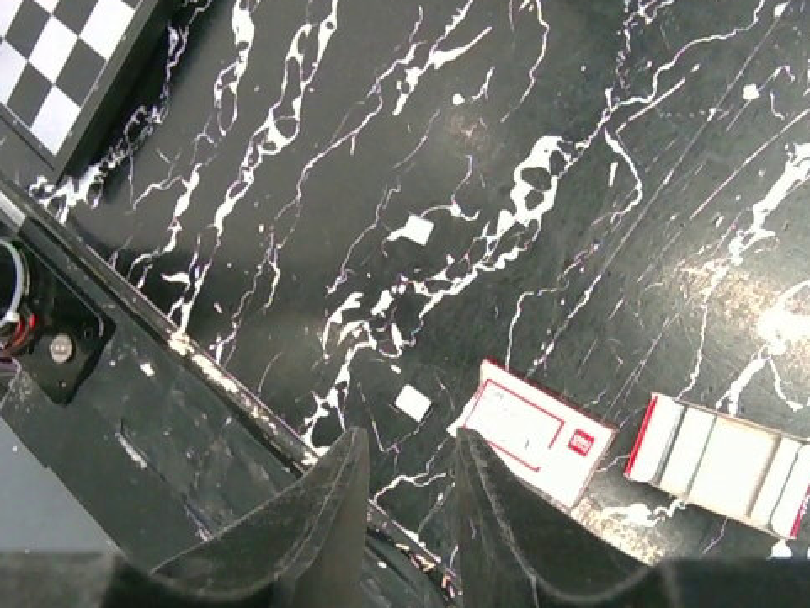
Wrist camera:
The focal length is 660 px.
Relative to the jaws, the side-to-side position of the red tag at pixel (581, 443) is 74 mm right.
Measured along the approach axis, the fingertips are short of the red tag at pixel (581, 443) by 78 mm.
